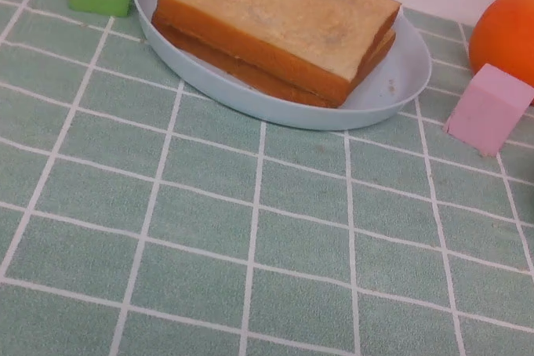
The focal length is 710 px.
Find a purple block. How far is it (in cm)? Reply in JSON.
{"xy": [497, 98], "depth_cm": 41.0}
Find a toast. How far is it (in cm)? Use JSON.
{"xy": [302, 29], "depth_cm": 40.6}
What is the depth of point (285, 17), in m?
0.41
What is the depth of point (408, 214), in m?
0.38
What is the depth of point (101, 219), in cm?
31.9
